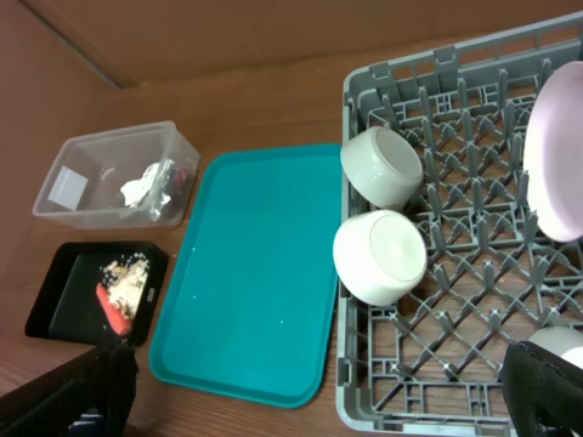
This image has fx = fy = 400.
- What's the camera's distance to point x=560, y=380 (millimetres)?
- about 70 millimetres
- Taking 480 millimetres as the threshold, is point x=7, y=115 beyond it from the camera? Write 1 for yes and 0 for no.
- 1
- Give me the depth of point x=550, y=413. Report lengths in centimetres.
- about 7.4 centimetres
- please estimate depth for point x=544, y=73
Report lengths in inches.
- about 19.4 inches
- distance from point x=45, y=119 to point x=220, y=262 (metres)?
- about 0.660 metres
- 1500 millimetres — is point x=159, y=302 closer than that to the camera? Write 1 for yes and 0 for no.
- 1
